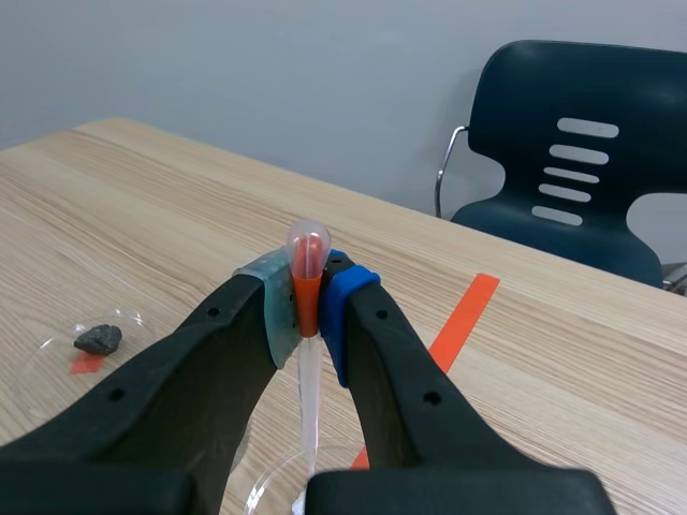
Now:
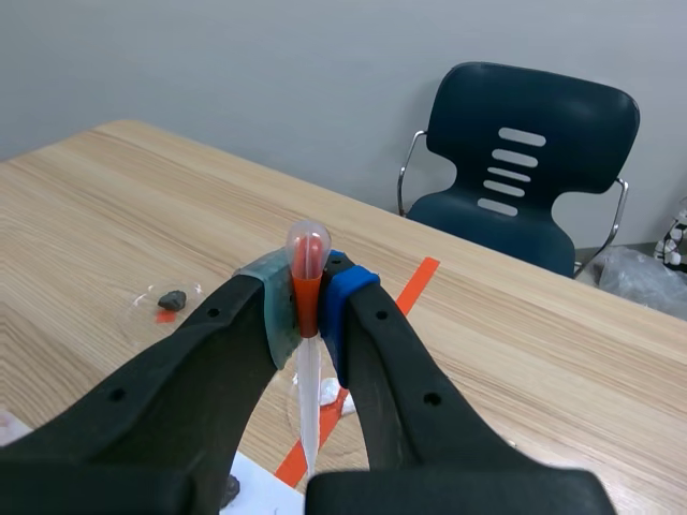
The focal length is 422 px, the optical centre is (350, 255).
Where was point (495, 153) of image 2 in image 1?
[553, 150]
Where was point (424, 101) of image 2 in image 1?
[464, 93]
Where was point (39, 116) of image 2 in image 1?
[39, 127]
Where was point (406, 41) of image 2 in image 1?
[441, 21]
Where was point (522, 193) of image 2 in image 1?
[588, 198]
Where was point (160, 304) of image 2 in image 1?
[77, 345]
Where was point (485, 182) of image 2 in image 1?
[541, 186]
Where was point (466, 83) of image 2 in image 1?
[515, 66]
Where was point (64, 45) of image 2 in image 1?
[60, 46]
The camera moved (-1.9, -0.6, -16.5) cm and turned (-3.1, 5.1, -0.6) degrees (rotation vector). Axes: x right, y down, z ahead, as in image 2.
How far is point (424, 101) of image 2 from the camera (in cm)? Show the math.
Same point in image 1: (464, 93)
Lens distortion: small
Corrected for the turn = (464, 93) rotated by (3.1, -5.1, 0.6) degrees = (428, 71)
Disparity in y = 71 - 101 = -30 px
Pixels from centre = 71 - 255 = -184 px
Depth = (focal length * move down - pixels from centre * move ahead) / disparity = (422 * (-0.6) - (-184) * (-16.5)) / (-30) = (-253.2 - 3036) / (-30) = -3289.2 / (-30) = 109.6 cm
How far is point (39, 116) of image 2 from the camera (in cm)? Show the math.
Same point in image 1: (39, 127)
Lens distortion: small
Corrected for the turn = (39, 127) rotated by (3.1, -5.1, 0.6) degrees = (-29, 87)
Disparity in x = -29 - 39 = -68 px
Pixels from centre = -29 - 350 = -379 px
Depth = (focal length * move right - pixels from centre * move ahead) / disparity = (422 * (-1.9) - (-379) * (-16.5)) / (-68) = (-801.8 - 6253.5) / (-68) = -7055.3 / (-68) = 103.8 cm
